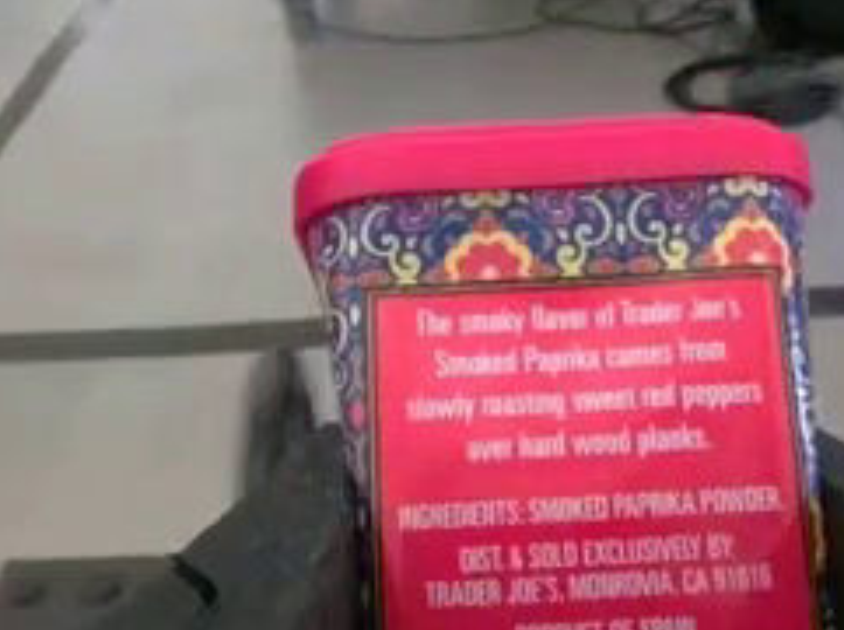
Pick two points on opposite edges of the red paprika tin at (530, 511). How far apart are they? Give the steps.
Real span: about 3.6 cm
Endpoints: (359, 520), (818, 498)
Span in the image = sqrt((818 - 359)^2 + (520 - 498)^2) = 460 px
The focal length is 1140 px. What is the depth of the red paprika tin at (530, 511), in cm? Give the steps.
Distance from the camera = focal length * real span / span in the image = 1140 * 3.6 / 460 = 8.9 cm
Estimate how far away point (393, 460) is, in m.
0.087
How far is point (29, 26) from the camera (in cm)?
277.5
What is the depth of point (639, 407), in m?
0.088
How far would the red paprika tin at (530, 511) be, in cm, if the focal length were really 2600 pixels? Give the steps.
Distance from the camera = focal length * real span / span in the image = 2600 * 3.6 / 460 = 20.3 cm
